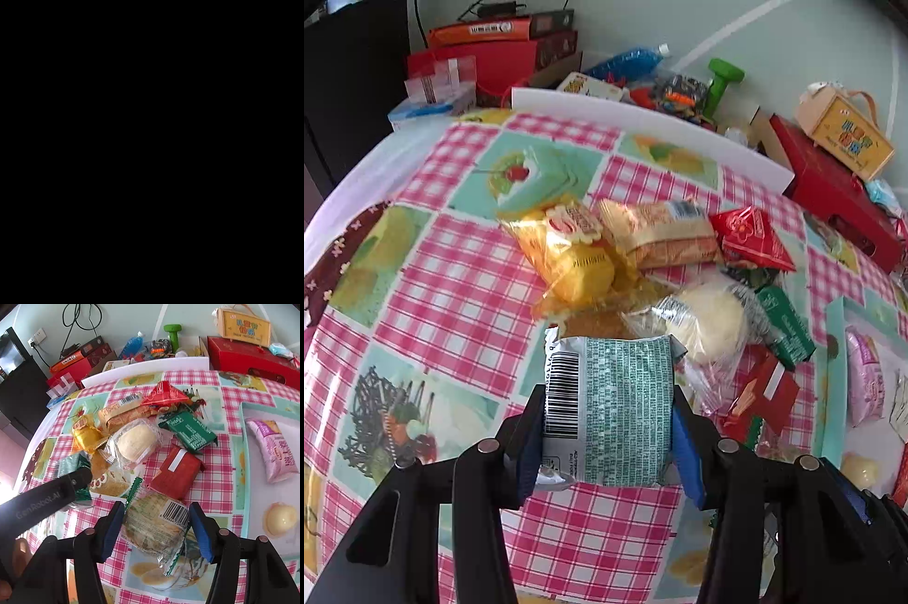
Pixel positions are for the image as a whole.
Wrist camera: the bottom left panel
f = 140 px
1. What distance is the white strip located at (177, 460) from the camera at? Answer in m. Use a full sentence.
The white strip located at (177, 460) is at a depth of 0.159 m.
2. Which has more distance from the camera: point (58, 366) or the tray located at (255, 488)? Use a full sentence.
In this photo, of the tray located at (255, 488) and point (58, 366), the more distant one is point (58, 366).
3. What depth would a depth sensor at the camera report for point (216, 371)? Answer in m. Tell me briefly.
The range from the camera to point (216, 371) is 0.269 m.
4. Depth reading at point (197, 496)? Answer in m. Use a full sentence.
The estimated depth of point (197, 496) from the camera is 0.160 m.
5. If I'm looking through this camera, how far away is point (165, 444)? Answer in m. Tell me briefly.
The image puts point (165, 444) at a depth of 0.211 m.
